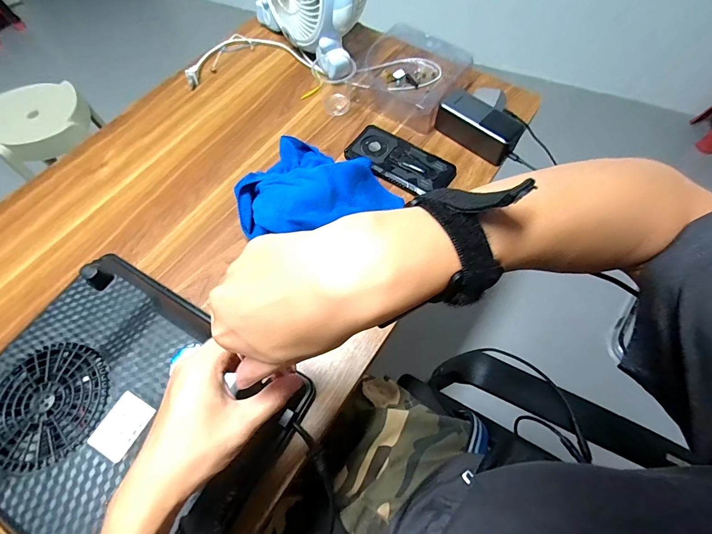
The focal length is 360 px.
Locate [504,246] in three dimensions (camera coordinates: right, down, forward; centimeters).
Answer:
(7.9, -1.1, 19.2)

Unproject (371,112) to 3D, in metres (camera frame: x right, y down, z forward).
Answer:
(0.028, -0.269, 0.627)

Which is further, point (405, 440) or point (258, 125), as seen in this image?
point (258, 125)

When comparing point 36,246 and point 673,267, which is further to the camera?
point 36,246

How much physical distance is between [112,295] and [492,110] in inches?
23.87

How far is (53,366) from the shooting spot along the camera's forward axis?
15.23 inches

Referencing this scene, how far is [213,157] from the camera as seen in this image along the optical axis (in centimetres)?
58.0

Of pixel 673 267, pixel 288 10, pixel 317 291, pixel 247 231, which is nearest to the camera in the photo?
pixel 317 291

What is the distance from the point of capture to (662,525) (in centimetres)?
21.9

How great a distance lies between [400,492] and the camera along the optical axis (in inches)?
19.61

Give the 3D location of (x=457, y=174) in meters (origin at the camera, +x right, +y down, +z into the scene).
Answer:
(0.163, -0.148, 0.576)

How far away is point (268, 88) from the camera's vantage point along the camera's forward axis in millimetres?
657

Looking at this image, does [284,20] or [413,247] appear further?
[284,20]

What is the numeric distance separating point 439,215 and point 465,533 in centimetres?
37.0

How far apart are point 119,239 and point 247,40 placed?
477 mm

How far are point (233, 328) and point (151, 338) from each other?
258mm

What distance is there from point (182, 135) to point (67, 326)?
1.163ft

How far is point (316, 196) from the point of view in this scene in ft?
1.53

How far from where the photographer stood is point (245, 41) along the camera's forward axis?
0.72 metres

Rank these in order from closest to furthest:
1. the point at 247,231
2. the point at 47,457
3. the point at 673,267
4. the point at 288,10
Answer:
1. the point at 673,267
2. the point at 47,457
3. the point at 247,231
4. the point at 288,10

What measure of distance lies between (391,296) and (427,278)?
21mm

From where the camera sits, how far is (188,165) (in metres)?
0.57

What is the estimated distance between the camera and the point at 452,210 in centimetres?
18.6
